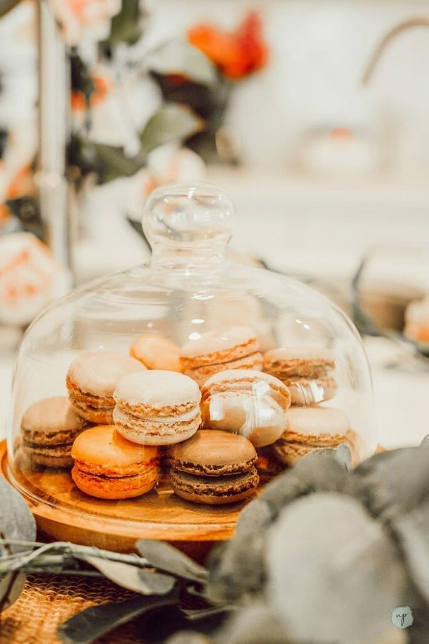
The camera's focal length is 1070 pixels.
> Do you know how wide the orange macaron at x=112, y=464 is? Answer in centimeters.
Approximately 4.6 cm.
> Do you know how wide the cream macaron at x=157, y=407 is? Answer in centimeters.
Approximately 4.3 cm.
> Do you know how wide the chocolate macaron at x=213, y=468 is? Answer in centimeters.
Approximately 4.3 cm.
